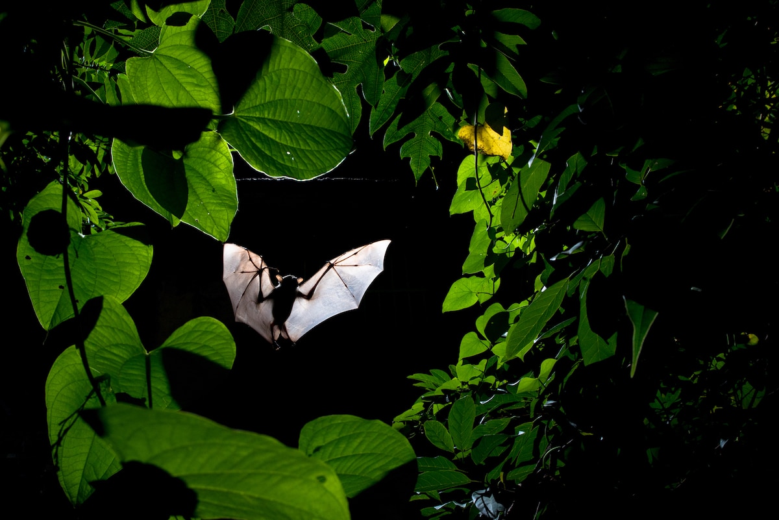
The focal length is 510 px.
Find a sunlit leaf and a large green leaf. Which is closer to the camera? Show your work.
Sunlit leaf: pixel (86, 261), depth ≈ 62.7 cm
Large green leaf: pixel (80, 395), depth ≈ 52.0 cm
Comparison: 52.0 < 62.7
Answer: large green leaf
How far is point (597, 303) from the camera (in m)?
0.876
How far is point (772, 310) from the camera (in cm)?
86.3
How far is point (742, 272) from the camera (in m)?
0.800
